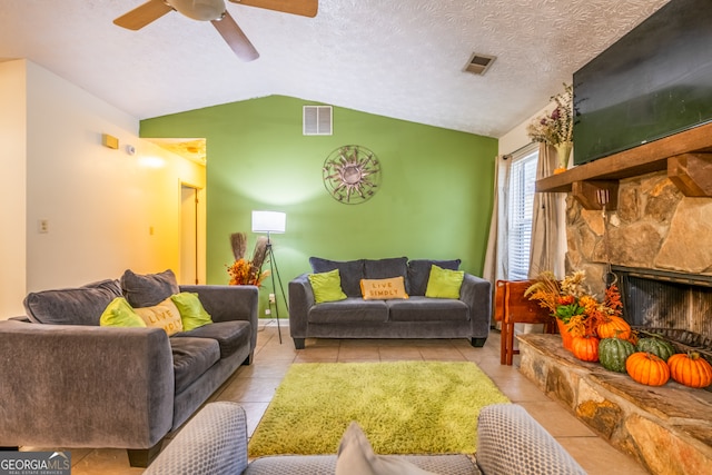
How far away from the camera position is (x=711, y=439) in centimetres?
142

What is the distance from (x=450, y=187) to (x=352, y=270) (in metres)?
1.69

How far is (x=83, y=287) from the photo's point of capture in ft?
7.22

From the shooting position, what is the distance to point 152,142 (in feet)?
15.1

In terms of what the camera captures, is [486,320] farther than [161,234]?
No

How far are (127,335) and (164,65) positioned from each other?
9.22 feet

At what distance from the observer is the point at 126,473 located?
1.66 meters

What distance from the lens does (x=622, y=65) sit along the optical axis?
2146 mm

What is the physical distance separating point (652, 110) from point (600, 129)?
0.43 m

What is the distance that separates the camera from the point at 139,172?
4.35m

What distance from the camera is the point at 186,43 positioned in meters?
3.05

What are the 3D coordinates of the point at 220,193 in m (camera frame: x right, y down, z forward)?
(-1.75, -0.58, 4.49)

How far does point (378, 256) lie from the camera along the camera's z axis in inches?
177

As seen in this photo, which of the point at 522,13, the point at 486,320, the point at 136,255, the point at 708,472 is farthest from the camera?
the point at 136,255

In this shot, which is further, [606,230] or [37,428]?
[606,230]

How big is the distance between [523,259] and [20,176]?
4.90 meters

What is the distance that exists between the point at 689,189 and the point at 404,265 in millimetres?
2689

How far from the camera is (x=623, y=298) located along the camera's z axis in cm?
241

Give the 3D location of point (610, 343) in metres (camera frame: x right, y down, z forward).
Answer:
(1.57, 0.65, 2.14)

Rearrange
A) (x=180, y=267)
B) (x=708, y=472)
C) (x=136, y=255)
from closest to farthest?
(x=708, y=472)
(x=136, y=255)
(x=180, y=267)

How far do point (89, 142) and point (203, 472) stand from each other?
3.89m

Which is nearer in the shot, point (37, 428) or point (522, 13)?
point (37, 428)

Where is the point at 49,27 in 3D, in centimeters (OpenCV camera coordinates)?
(-228, -157, 259)
